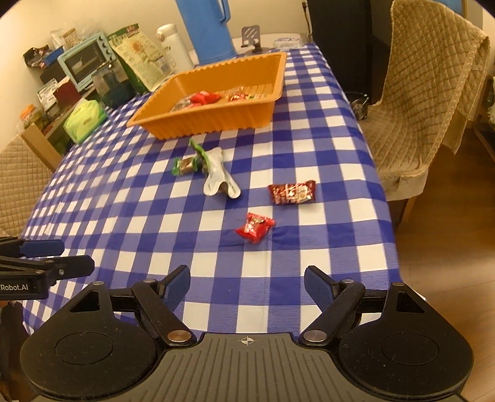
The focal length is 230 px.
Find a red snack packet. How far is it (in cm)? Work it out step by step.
Pixel: (256, 225)
Endpoints: (246, 220), (265, 233)
Apparent size = √((265 - 246)² + (233 - 220)²) = 23 px
Real size ≈ 2.4 cm
Depth = focal length · real size / apparent size = 230 · 2.4 / 23 = 24.0 cm
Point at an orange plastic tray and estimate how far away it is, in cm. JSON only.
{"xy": [260, 74], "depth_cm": 41.4}
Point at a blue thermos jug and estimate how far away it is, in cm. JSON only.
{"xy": [205, 20], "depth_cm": 49.4}
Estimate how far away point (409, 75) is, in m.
0.549
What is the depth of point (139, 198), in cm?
32.2
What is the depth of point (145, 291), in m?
0.082
